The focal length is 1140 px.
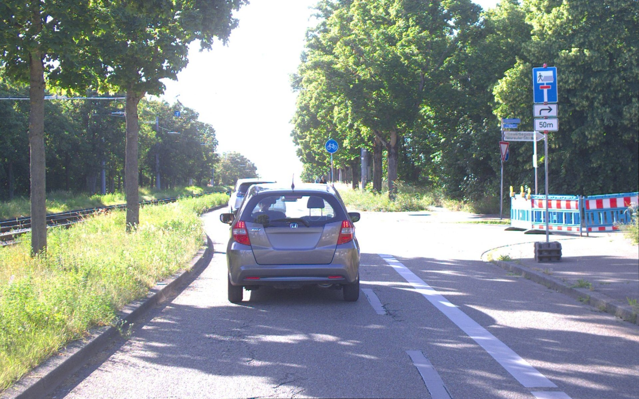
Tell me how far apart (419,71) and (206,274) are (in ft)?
109

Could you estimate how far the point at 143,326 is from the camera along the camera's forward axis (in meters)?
12.1

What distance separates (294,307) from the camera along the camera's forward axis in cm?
1409

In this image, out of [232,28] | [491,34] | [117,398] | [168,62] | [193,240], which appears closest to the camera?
[117,398]

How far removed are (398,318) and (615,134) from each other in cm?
3098

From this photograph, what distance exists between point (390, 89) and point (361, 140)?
42.6 ft

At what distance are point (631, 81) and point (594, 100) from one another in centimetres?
155

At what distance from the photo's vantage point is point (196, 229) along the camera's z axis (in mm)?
25796

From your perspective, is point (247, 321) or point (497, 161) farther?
point (497, 161)

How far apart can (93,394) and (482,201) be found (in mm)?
43172

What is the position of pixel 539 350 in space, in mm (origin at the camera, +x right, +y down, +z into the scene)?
(2073, 1441, 10623)

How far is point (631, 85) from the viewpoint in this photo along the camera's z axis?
4198 centimetres

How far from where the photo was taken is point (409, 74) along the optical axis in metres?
50.0

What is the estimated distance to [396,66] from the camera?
48.8 meters

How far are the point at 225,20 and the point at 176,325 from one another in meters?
16.1

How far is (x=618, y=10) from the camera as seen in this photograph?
142ft

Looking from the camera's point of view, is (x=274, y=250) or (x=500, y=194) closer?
(x=274, y=250)

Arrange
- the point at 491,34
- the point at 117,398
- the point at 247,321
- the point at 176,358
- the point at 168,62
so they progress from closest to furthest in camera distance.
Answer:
1. the point at 117,398
2. the point at 176,358
3. the point at 247,321
4. the point at 168,62
5. the point at 491,34

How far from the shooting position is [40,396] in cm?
762

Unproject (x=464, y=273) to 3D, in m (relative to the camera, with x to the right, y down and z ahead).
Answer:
(2.54, 1.34, 19.72)

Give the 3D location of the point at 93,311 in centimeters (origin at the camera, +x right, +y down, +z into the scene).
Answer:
(-203, 105, 1033)

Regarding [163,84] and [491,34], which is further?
[491,34]

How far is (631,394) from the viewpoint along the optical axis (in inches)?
338
